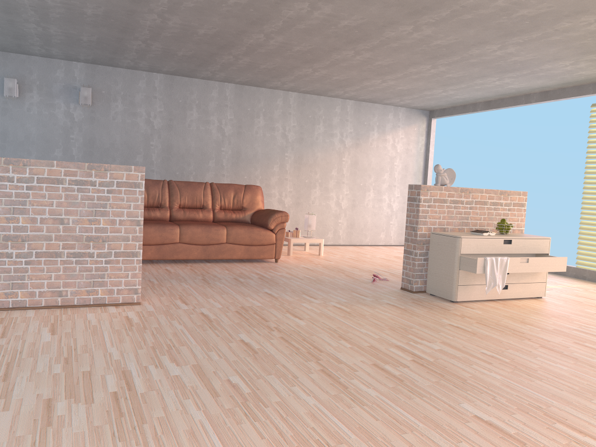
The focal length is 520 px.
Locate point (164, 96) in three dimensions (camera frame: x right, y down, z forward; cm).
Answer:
(-192, -183, 743)

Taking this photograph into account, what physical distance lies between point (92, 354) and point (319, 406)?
4.34 ft

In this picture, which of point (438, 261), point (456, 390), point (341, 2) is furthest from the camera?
point (438, 261)

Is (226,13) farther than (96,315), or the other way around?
(226,13)

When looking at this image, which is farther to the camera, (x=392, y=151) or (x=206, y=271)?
(x=392, y=151)

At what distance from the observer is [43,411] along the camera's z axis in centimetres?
211

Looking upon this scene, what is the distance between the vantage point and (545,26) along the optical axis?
446cm

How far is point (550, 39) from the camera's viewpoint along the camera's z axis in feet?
15.8

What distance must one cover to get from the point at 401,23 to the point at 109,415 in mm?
3955

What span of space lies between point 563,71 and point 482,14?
2.29 metres

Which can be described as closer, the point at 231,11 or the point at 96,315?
the point at 96,315

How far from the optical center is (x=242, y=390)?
243 centimetres

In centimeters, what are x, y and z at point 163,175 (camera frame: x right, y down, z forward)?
(-196, -70, 752)

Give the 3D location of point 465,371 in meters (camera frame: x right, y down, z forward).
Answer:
(0.93, 0.82, 2.88)

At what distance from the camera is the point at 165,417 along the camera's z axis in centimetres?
211

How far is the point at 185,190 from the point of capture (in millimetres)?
6668

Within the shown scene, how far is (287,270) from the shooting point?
19.5ft

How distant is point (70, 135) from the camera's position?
6971 mm

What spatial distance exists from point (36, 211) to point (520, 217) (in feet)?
15.2

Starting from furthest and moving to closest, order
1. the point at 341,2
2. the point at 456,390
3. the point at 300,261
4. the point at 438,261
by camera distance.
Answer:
the point at 300,261 > the point at 438,261 > the point at 341,2 > the point at 456,390

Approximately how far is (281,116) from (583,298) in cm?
497

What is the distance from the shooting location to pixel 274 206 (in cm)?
828

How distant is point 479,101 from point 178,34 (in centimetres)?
498
